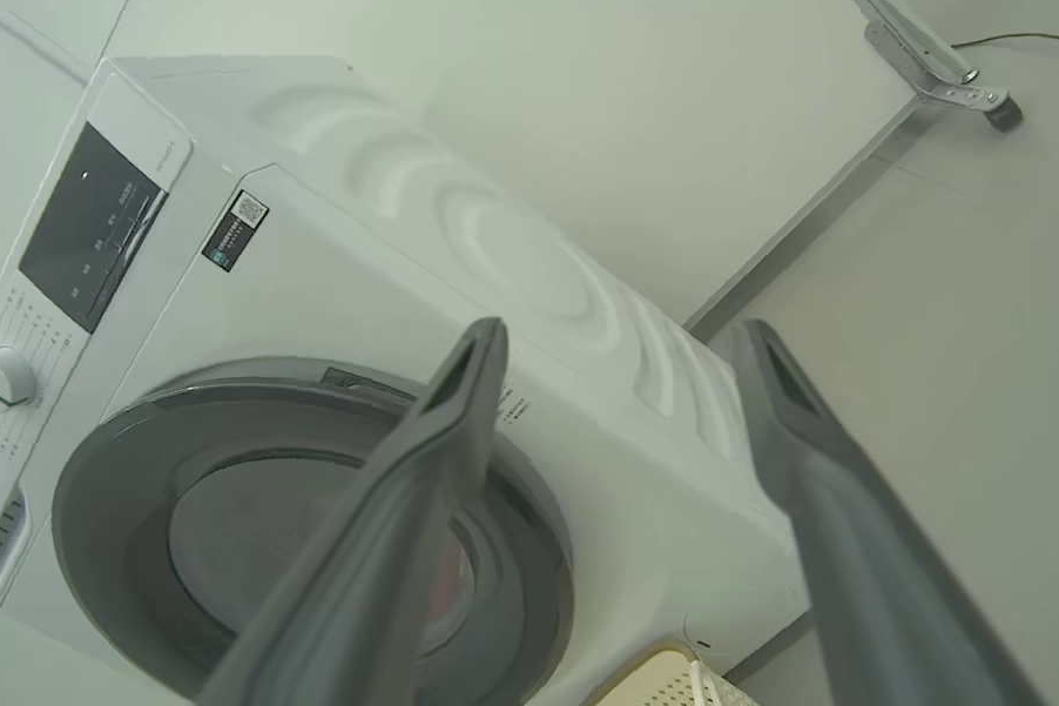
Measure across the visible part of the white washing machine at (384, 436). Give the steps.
True span ≈ 77.9 cm
Opposite edges: (7, 262), (787, 623)
Apparent span = sqrt((787 - 7)^2 + (623 - 262)^2) = 859 px
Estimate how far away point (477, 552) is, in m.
0.554
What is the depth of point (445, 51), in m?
0.896
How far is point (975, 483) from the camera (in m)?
0.587
